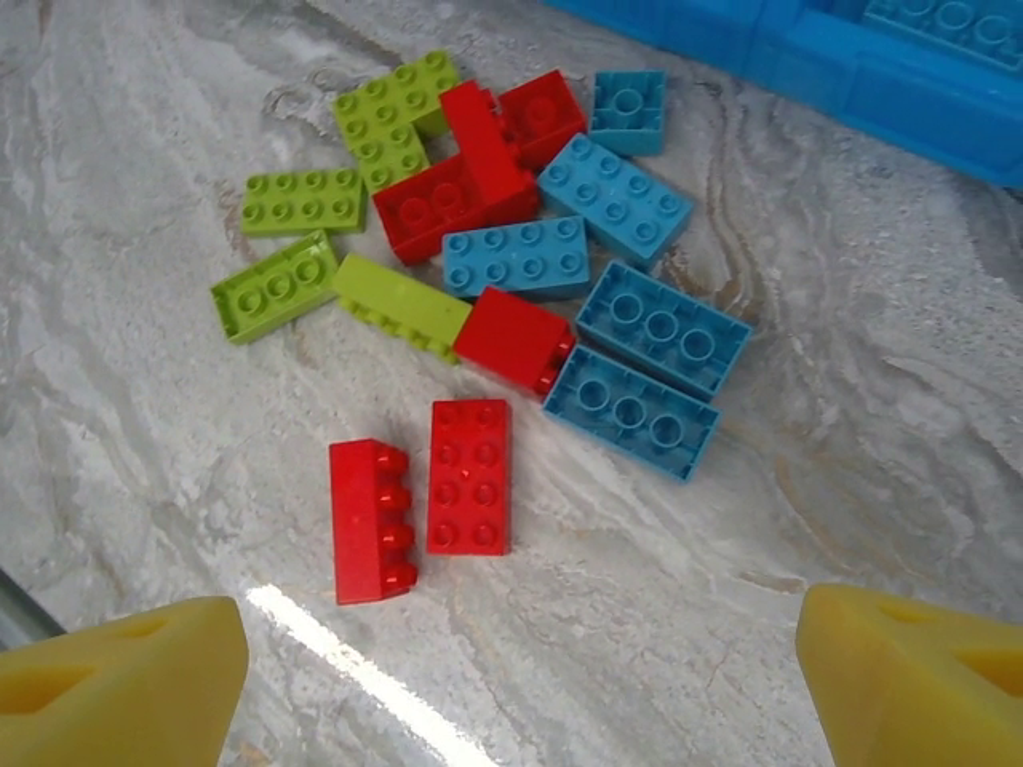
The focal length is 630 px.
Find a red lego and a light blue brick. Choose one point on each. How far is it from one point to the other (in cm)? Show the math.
Red lego: at (470, 440), depth ≈ 25.9 cm
Light blue brick: at (633, 214), depth ≈ 26.9 cm
Difference across the image ≈ 11.9 cm
Depth difference = 26.9 - 25.9 = 1.0 cm
Total distance = √(difference across the image² + depth difference²) = √(11.9² + 1.0²) = 11.9 cm
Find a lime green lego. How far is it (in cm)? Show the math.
Location: (285, 286)
Edges: (220, 319), (336, 258)
Apparent span = √((336 - 220)² + (319 - 258)²) = 131 px
Real span ≈ 6.4 cm
Depth = focal length · real span / apparent span = 630 · 6.4 / 131 = 30.8 cm
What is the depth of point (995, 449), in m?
0.242
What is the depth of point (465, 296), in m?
0.275
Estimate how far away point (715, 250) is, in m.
0.279
